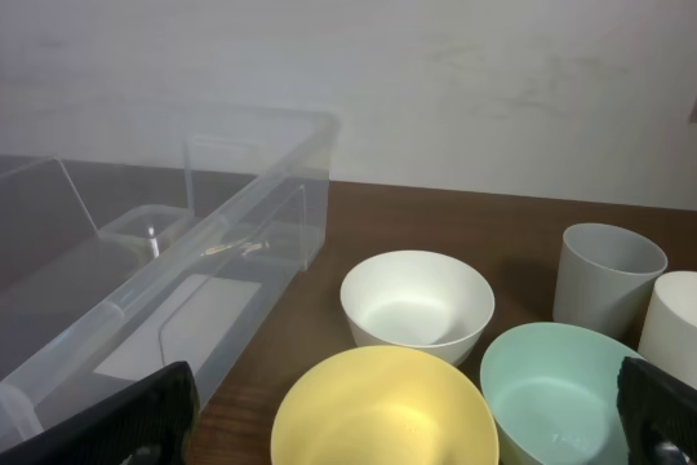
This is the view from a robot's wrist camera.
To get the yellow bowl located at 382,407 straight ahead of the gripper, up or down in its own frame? Down
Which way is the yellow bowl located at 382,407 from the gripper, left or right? Left
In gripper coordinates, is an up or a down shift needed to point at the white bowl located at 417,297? Down
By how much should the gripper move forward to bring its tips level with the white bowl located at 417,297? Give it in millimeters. Roughly 249 mm
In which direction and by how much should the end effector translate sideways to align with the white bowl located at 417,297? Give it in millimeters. 16 mm to the right
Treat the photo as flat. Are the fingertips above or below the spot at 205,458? Above
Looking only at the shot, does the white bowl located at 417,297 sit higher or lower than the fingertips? Higher
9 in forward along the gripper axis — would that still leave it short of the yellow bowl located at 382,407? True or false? False
